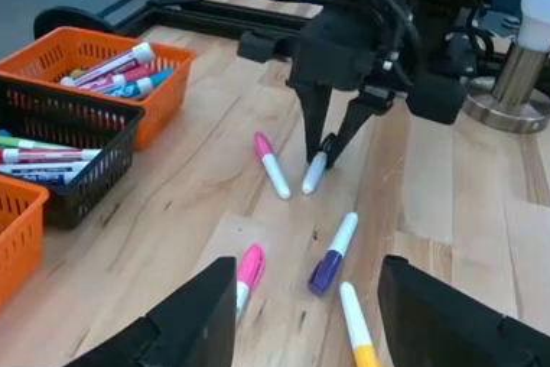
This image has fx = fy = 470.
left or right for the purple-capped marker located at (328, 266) right
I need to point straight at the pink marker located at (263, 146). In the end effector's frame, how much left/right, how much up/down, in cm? 1.6 left / 4.5 down
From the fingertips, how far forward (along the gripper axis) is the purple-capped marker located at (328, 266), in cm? 18.8
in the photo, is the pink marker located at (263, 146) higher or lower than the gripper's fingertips higher
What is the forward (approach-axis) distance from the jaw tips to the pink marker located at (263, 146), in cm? 31.9
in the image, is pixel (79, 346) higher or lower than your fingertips lower
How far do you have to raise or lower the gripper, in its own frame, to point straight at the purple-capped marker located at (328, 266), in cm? 9.7 down
